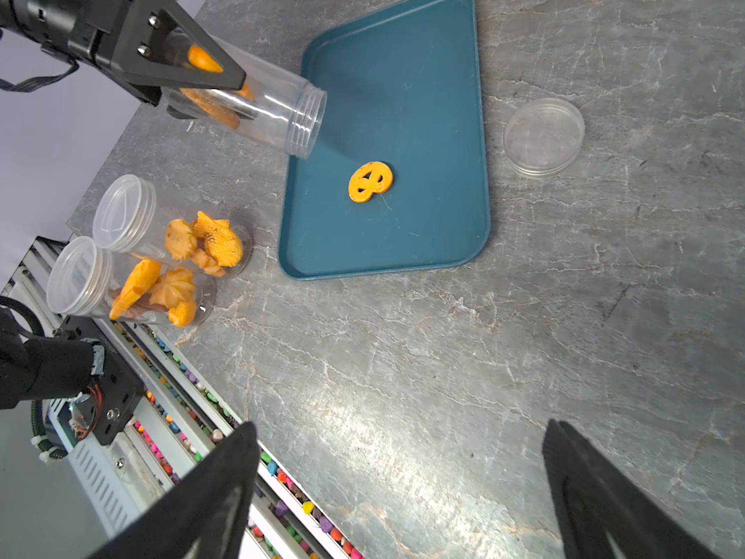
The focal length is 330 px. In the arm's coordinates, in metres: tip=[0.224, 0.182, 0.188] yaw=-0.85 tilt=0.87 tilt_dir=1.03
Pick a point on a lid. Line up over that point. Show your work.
Lid: at (543, 132)
Spot straight below the gripper: (482, 408)
Offset right in the image ≈ 0.072 m
Offset up in the image ≈ 0.214 m
Image right, in the arm's axes = (cos(yaw), sin(yaw)) = (cos(-0.85), sin(-0.85)) = (0.660, -0.751)
Image up, in the arm's axes = (-sin(yaw), cos(yaw)) = (0.751, 0.660)
Move = offset right × image right + offset up × image up = 0.072 × (0.660, -0.751) + 0.214 × (0.751, 0.660) = (0.208, 0.087) m
Goal = tip + move = (0.224, 0.182) + (0.208, 0.087) = (0.432, 0.269) m
Length of the move = √(0.208² + 0.087²) = 0.225 m
Lined up already (within 0.02 m)? 0.225 ≥ 0.02, so no
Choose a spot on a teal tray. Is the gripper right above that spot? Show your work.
Teal tray: at (396, 64)
Spot straight below the gripper: (482, 408)
Offset right in the image ≈ -0.069 m
Offset up in the image ≈ 0.337 m
Image right, in the arm's axes = (cos(yaw), sin(yaw)) = (cos(-0.85), sin(-0.85)) = (0.660, -0.751)
Image up, in the arm's axes = (-sin(yaw), cos(yaw)) = (0.751, 0.660)
Move = offset right × image right + offset up × image up = -0.069 × (0.660, -0.751) + 0.337 × (0.751, 0.660) = (0.208, 0.274) m
Goal = tip + move = (0.224, 0.182) + (0.208, 0.274) = (0.432, 0.456) m
Length of the move = √(0.208² + 0.274²) = 0.344 m
Lined up (within 0.02 m)? 0.344 ≥ 0.02, so no
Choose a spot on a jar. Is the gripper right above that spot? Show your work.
Jar: at (91, 271)
Spot straight below the gripper: (482, 408)
Offset right in the image ≈ -0.298 m
Offset up in the image ≈ 0.097 m
Image right, in the arm's axes = (cos(yaw), sin(yaw)) = (cos(-0.85), sin(-0.85)) = (0.660, -0.751)
Image up, in the arm's axes = (-sin(yaw), cos(yaw)) = (0.751, 0.660)
Move = offset right × image right + offset up × image up = -0.298 × (0.660, -0.751) + 0.097 × (0.751, 0.660) = (-0.124, 0.288) m
Goal = tip + move = (0.224, 0.182) + (-0.124, 0.288) = (0.100, 0.470) m
Length of the move = √((-0.124)² + 0.288²) = 0.314 m
Lined up (within 0.02 m)? 0.314 ≥ 0.02, so no
